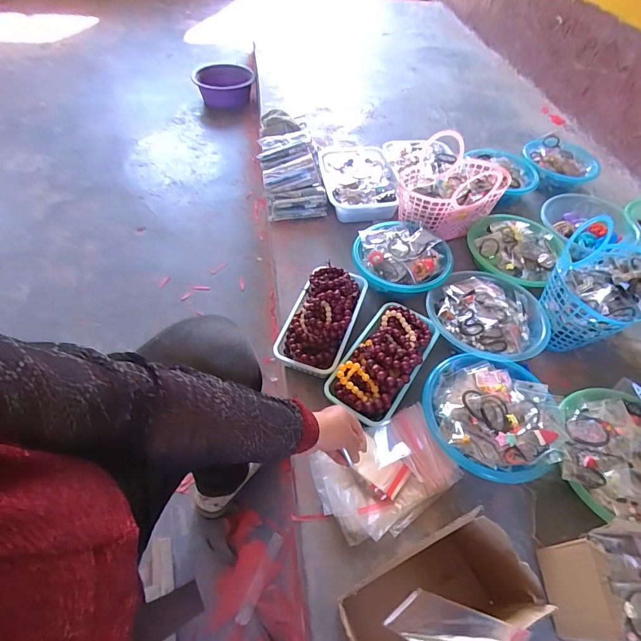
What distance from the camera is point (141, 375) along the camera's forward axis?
348 millimetres

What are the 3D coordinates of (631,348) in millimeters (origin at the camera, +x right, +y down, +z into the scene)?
(682, 60, 826)

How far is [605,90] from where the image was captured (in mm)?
1296

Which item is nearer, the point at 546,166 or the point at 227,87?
the point at 546,166

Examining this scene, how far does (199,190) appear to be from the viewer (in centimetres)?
147.6

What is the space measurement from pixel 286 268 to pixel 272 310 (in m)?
0.187

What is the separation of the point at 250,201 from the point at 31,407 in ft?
4.210

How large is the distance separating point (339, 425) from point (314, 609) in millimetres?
272

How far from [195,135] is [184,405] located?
1.750 metres

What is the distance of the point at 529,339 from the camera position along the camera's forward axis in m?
0.747

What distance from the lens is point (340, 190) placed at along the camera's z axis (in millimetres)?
1030

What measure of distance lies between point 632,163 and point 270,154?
1204 millimetres

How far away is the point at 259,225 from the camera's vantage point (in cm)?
134.5

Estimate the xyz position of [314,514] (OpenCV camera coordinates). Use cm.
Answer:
(-1.0, 31.3, 60.7)

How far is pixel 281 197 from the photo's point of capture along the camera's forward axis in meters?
1.049

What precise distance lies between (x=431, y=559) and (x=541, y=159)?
115.6cm

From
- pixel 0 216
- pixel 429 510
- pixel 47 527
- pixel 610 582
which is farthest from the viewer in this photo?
pixel 0 216

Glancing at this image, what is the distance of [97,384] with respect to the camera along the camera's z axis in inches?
11.92

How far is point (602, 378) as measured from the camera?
2.572ft

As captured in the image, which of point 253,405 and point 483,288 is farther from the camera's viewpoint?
point 483,288

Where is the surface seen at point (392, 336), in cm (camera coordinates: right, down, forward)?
(13.7, 3.1, 71.7)

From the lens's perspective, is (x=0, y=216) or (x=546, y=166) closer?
(x=546, y=166)

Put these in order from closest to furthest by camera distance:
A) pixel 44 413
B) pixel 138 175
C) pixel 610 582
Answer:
pixel 44 413
pixel 610 582
pixel 138 175
